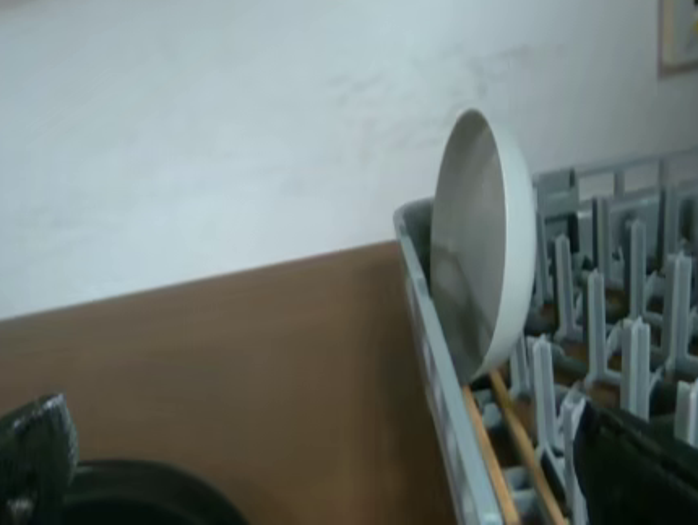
Input: What depth does the camera see the plate @ (482,218) at? [inches]
Output: 15.2 in.
Input: The plate @ (482,218) is on the left or the right of the end effector?
Output: Right.
